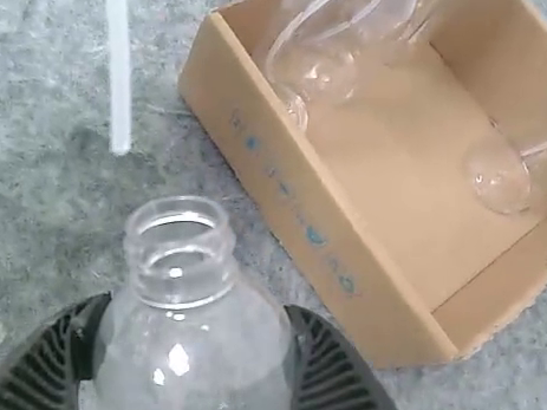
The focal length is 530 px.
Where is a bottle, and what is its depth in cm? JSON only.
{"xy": [193, 364], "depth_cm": 11.0}
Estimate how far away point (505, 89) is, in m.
0.273
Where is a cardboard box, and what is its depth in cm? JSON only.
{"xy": [418, 271], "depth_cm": 25.3}
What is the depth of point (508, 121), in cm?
28.1
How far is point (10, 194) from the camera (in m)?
0.221
